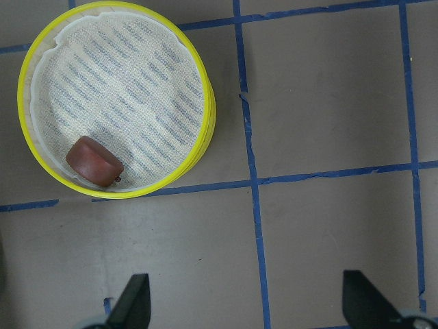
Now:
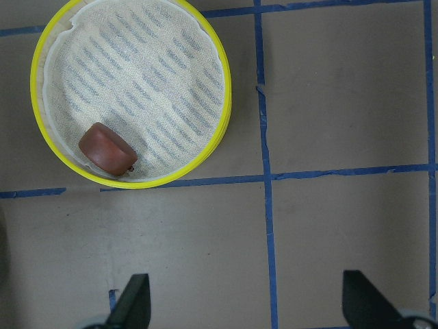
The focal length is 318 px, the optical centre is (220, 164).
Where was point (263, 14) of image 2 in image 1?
[243, 24]
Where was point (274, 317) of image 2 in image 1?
[266, 320]
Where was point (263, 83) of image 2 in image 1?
[246, 91]
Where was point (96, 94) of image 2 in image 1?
[82, 108]
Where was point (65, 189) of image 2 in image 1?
[58, 201]
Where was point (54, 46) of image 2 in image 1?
[40, 65]
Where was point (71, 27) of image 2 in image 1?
[55, 45]
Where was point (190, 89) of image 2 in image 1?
[172, 100]
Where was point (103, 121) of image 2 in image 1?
[90, 134]
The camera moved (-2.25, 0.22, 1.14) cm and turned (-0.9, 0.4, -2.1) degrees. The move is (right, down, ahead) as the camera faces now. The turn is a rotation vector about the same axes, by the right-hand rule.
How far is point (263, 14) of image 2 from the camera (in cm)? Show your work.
Same point in image 1: (243, 24)
Lens distortion: small
Corrected for the turn = (243, 24) rotated by (0.9, -0.4, 2.1) degrees = (246, 19)
Disparity in x = 246 - 263 = -17 px
Pixels from centre = 246 - 220 = 26 px
Depth = (focal length · move right - pixels from centre · move ahead) / disparity = (318 · (-2.25) - 26 · 1.14) / (-17) = (-715.5 - 29.64) / (-17) = -745.14 / (-17) = 43.8 cm
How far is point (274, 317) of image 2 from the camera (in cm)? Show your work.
Same point in image 1: (266, 320)
Lens distortion: small
Corrected for the turn = (266, 320) rotated by (0.9, -0.4, 2.1) degrees = (258, 315)
Disparity in x = 258 - 274 = -16 px
Pixels from centre = 258 - 220 = 38 px
Depth = (focal length · move right - pixels from centre · move ahead) / disparity = (318 · (-2.25) - 38 · 1.14) / (-16) = (-715.5 - 43.32) / (-16) = -758.82 / (-16) = 47.4 cm
